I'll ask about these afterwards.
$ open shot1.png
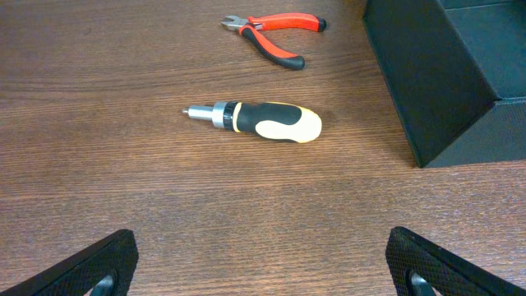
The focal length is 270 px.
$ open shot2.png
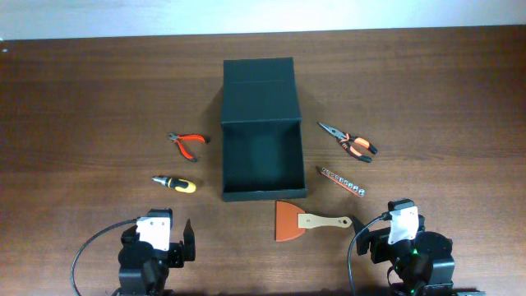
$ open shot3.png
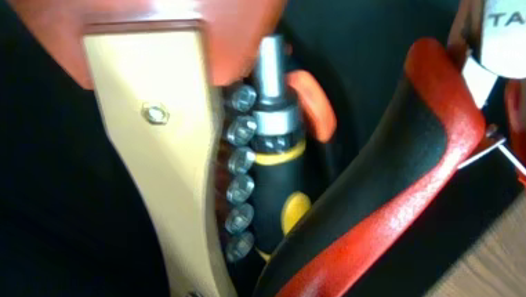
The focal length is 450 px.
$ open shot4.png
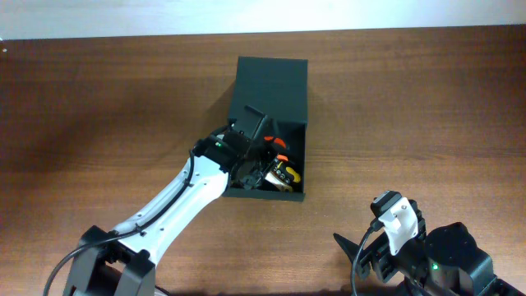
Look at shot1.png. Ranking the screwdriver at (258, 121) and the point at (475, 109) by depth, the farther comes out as the screwdriver at (258, 121).
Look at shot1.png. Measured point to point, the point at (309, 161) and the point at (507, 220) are 5.6 in apart.
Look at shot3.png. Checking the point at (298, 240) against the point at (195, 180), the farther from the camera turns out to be the point at (195, 180).
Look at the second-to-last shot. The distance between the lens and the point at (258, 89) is 6.3 in.
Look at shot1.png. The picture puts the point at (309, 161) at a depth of 8.4 in.
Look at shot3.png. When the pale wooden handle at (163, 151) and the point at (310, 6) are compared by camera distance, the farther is the point at (310, 6).
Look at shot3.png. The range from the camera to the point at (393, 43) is 8.3 in.
